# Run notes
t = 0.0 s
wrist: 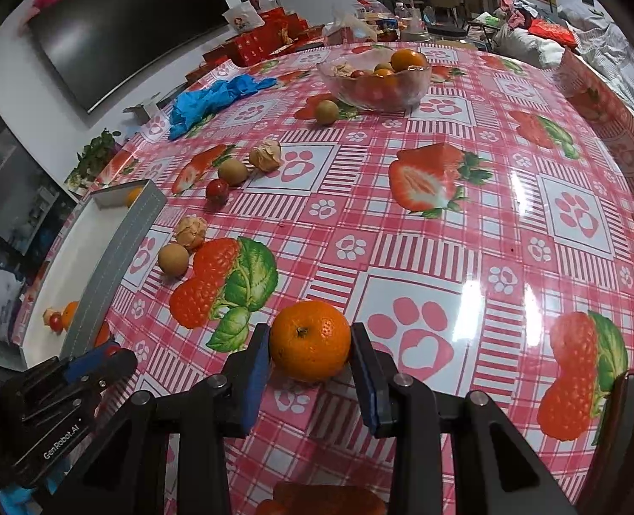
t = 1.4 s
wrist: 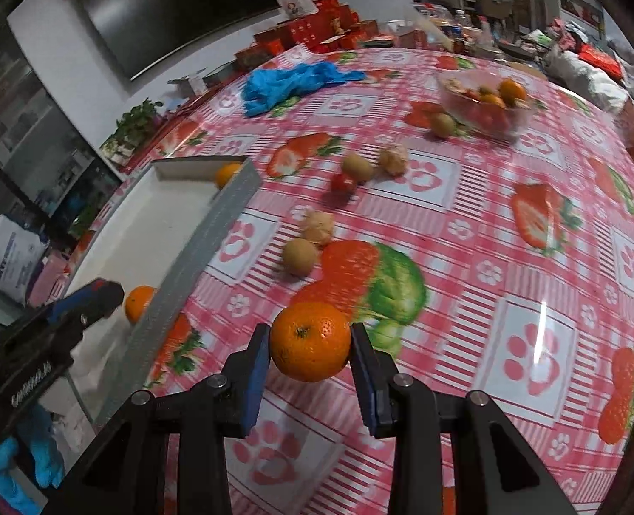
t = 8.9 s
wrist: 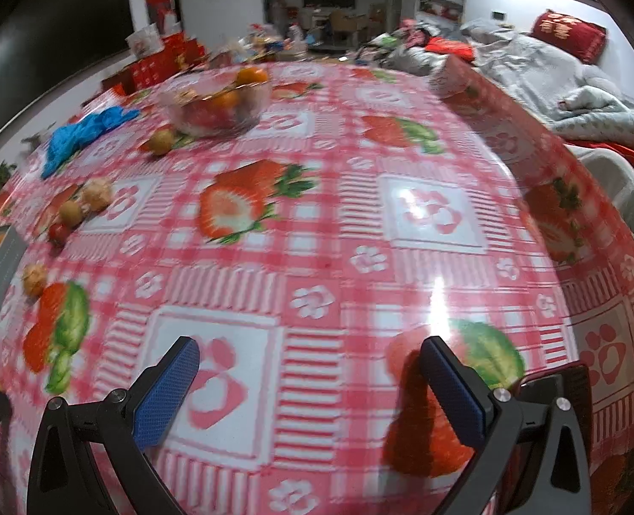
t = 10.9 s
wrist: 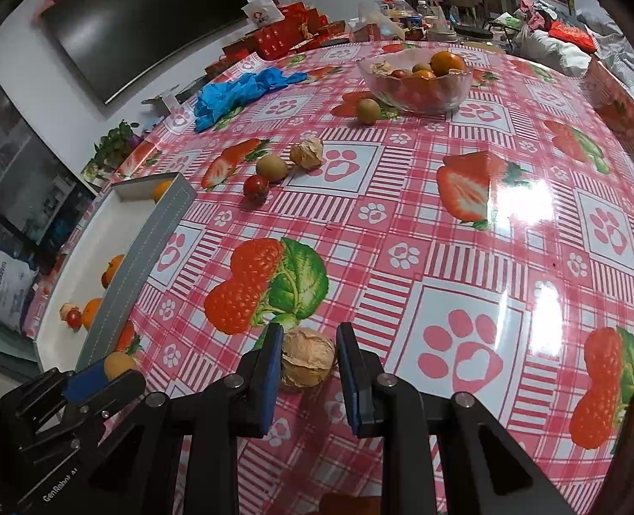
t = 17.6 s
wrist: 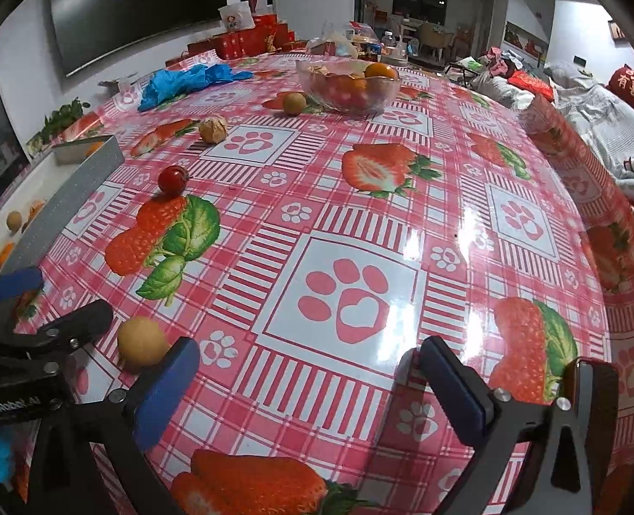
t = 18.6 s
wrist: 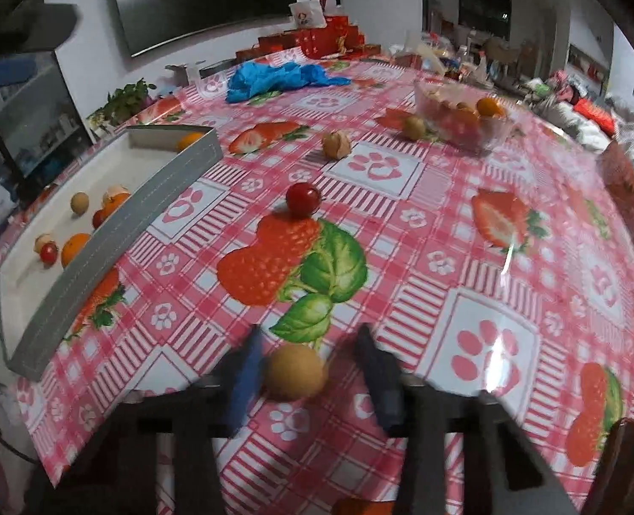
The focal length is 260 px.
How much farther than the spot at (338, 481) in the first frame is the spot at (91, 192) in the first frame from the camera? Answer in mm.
208
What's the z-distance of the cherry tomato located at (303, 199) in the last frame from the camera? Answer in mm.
170
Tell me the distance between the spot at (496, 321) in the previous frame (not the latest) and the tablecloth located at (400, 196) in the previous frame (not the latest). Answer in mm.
106
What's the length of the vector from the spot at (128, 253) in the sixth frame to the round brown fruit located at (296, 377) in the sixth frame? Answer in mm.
174
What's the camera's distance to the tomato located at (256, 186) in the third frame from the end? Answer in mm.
204
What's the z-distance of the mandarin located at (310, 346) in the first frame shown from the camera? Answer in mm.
98
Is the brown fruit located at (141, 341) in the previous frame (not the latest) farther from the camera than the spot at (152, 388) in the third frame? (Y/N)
Y
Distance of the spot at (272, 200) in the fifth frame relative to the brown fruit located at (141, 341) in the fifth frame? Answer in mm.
119
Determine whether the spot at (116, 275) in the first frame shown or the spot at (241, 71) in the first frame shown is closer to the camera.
spot at (116, 275) in the first frame shown
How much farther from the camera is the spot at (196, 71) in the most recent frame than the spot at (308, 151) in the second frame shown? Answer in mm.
1129
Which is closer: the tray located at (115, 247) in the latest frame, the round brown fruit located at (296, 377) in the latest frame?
round brown fruit
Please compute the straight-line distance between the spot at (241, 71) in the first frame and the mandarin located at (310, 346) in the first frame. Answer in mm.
688
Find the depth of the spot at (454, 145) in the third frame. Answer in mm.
234
